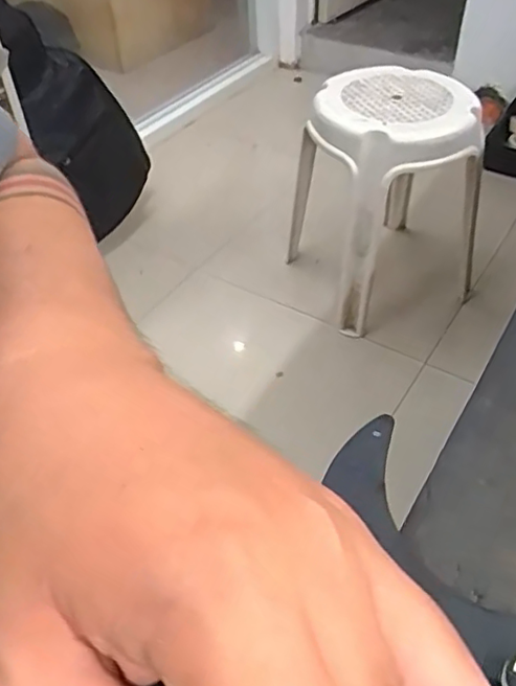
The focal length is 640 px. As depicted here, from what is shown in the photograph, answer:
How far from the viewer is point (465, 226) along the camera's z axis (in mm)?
1444

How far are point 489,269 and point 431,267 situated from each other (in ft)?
0.652

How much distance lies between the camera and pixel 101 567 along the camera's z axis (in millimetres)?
121

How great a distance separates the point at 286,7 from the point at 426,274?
1169 millimetres

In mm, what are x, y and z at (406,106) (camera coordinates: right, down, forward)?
(290, -463, 1240)

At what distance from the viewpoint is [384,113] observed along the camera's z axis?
1.253 m

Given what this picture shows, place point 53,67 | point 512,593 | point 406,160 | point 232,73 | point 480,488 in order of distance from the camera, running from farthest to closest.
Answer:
point 232,73, point 53,67, point 406,160, point 480,488, point 512,593

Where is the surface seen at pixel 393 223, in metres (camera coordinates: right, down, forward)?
(0.362, -0.321, 1.700)

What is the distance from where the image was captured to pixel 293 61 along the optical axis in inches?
93.92

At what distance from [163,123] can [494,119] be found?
119.7cm

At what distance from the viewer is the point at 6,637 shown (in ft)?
0.403

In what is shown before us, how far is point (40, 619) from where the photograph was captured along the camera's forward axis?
12.3cm

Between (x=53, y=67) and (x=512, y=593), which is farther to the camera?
(x=53, y=67)

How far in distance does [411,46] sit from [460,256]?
1.314m

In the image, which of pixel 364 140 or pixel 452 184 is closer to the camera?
pixel 364 140

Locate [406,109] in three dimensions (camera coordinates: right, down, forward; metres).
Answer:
(0.289, -0.455, 1.236)

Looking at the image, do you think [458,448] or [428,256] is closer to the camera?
[458,448]

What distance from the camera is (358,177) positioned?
1.218 m

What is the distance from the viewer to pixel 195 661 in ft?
0.350

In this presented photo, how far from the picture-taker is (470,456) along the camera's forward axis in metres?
0.270

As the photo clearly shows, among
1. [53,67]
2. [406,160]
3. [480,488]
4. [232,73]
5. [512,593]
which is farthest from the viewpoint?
[232,73]

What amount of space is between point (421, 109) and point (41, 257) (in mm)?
1109
